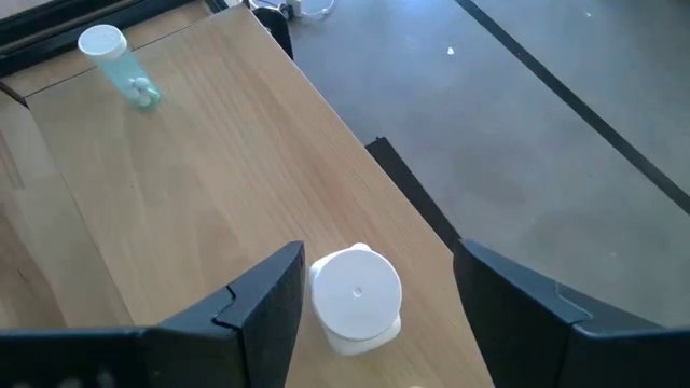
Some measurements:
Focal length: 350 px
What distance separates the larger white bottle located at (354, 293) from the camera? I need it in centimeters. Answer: 15.1 centimeters.
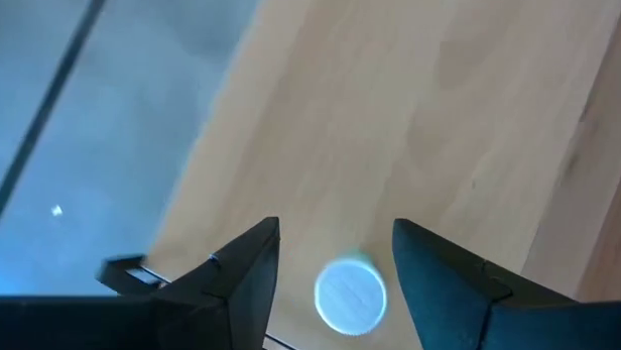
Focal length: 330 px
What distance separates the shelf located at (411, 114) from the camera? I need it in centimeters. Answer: 18.3 centimeters.
